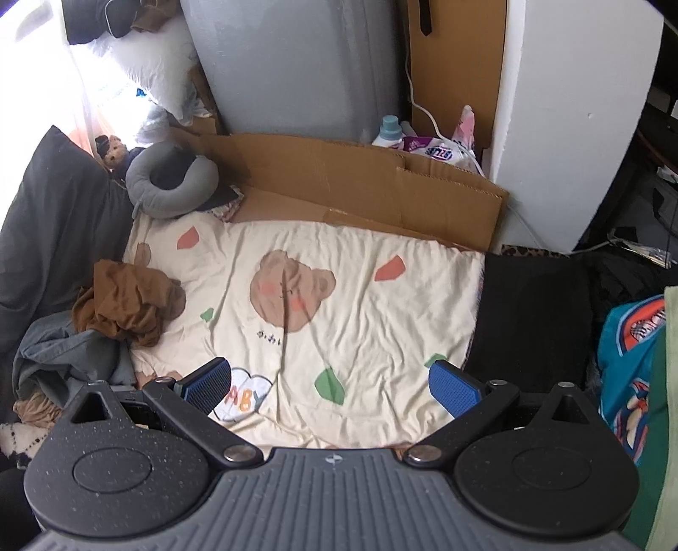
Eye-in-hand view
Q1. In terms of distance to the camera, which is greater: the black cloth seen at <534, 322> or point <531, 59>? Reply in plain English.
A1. the black cloth seen at <534, 322>

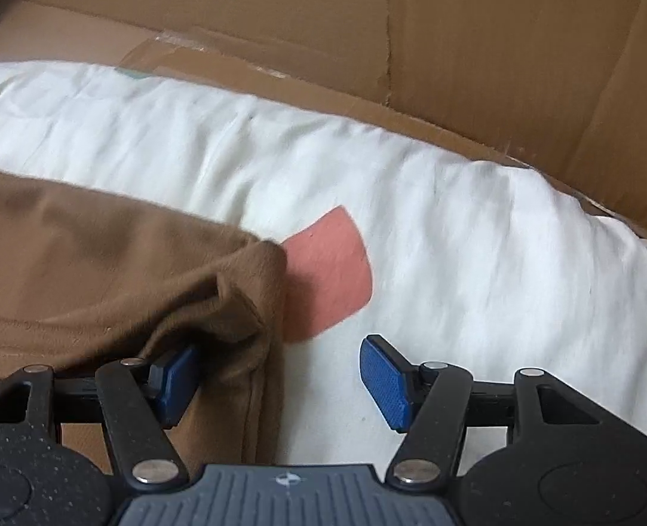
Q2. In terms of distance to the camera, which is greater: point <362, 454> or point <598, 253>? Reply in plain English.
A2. point <598, 253>

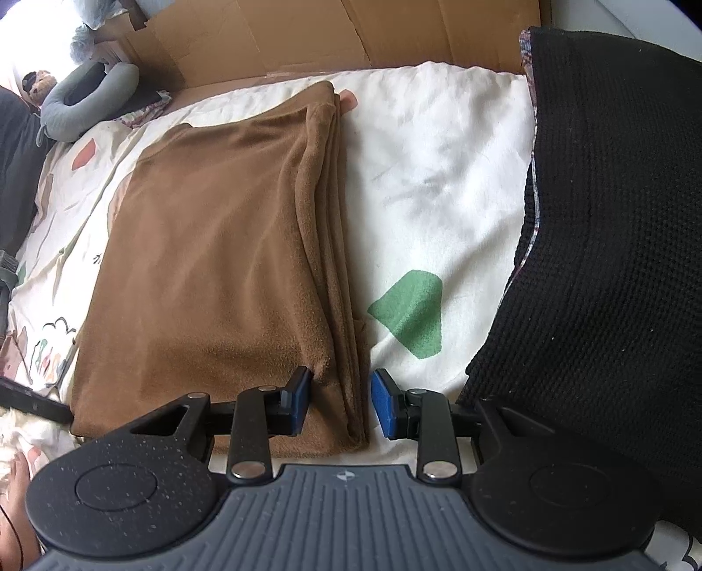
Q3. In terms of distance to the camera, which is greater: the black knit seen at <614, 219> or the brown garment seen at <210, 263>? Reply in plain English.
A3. the brown garment

